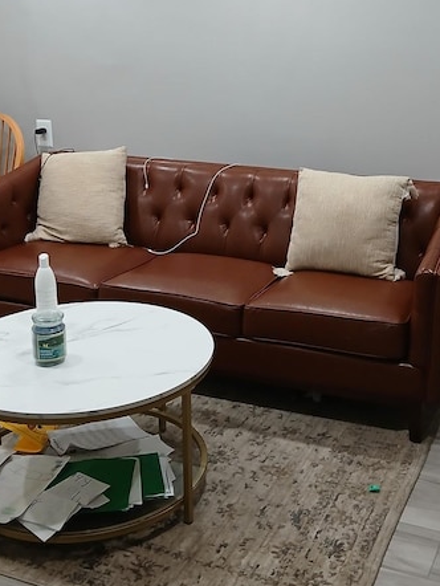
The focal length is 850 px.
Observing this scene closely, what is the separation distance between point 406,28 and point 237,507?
2154 millimetres

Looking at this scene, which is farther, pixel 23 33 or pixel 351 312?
pixel 23 33

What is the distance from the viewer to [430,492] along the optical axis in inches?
110

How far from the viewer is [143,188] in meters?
4.01

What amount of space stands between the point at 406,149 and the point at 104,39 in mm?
1630

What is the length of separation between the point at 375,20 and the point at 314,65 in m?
0.34

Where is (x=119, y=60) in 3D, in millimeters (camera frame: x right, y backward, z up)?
(-505, -4207, 1171)

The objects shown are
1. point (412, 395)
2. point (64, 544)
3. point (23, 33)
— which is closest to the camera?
point (64, 544)

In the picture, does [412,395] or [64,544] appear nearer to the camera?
[64,544]

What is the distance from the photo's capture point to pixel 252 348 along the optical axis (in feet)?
10.7

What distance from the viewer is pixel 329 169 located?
3.93m

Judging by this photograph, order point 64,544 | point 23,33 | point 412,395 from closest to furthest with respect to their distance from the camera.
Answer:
point 64,544 < point 412,395 < point 23,33

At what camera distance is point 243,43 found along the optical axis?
3.92 meters

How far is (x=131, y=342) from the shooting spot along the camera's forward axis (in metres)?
2.71

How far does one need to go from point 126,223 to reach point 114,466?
1570mm

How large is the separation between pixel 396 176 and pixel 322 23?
32.1 inches

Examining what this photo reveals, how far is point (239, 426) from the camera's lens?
3.24 meters

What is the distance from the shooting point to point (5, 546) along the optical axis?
102 inches

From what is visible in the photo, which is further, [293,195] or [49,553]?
[293,195]

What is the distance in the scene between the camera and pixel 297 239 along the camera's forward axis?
3492 mm

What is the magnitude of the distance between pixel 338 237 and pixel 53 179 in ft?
4.68

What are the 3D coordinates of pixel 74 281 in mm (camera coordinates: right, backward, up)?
(-594, -3524, 50)

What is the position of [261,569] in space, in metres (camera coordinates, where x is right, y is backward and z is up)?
(0.12, -2.45, -0.77)
